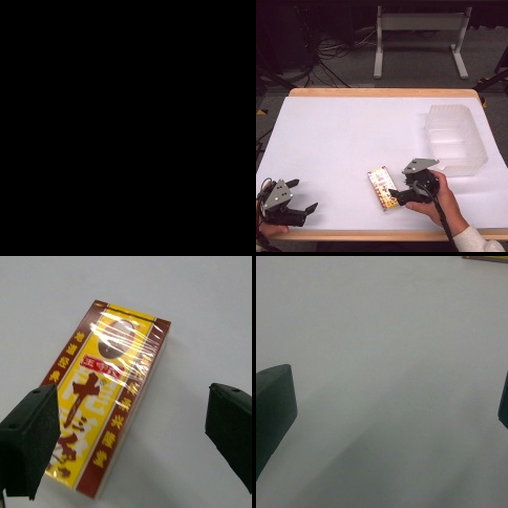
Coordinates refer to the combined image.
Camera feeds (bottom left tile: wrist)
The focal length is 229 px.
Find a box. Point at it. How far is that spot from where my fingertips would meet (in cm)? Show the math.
Where the fingertips would meet: at (131, 395), depth ≈ 11.2 cm
Box: at (107, 390), depth ≈ 13.7 cm
Ahead = object depth − fingertip depth = 13.7 − 11.2 = 2.5 cm
Right of the fingertips ≈ -1.2 cm
Down from the fingertips ≈ -0.1 cm
Straight-line distance = √(ahead² + right² + down²) = √(2.5² + (-1.2)² + (-0.1)²) = 2.8 cm
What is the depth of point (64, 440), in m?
0.12
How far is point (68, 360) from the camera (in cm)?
14.8
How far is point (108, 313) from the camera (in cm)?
16.5
